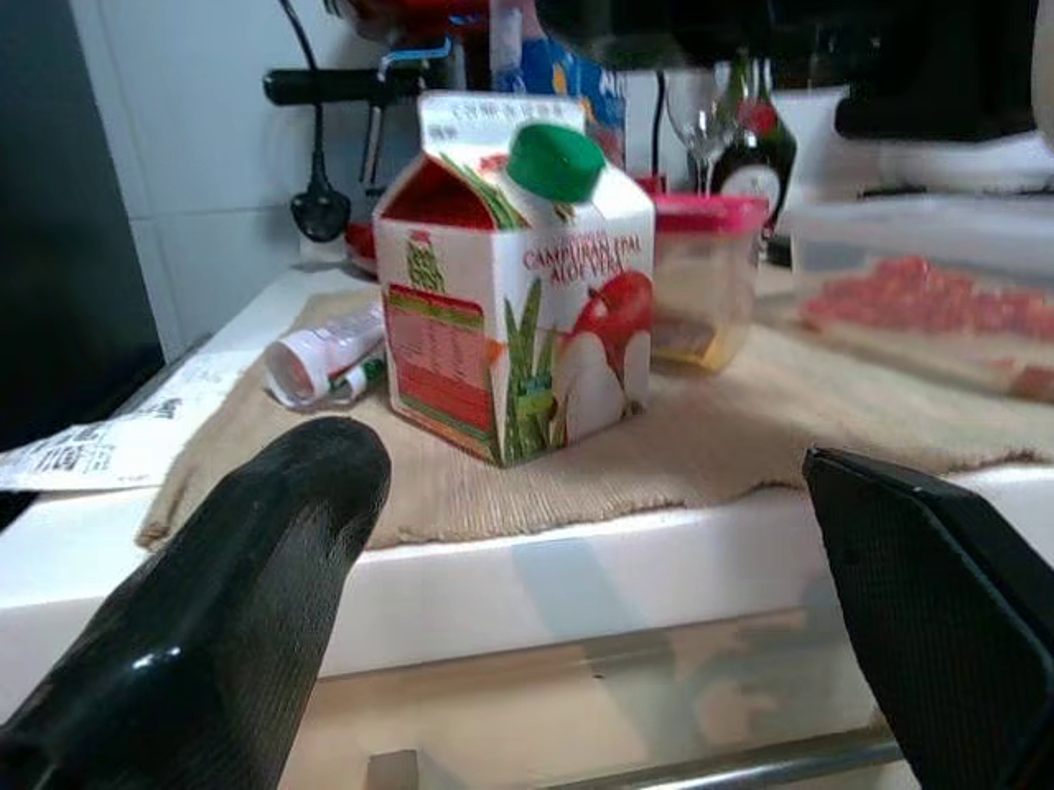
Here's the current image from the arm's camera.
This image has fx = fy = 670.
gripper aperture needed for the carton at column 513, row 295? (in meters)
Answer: Around 0.093 meters.
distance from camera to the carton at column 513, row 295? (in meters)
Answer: Around 0.189 meters.
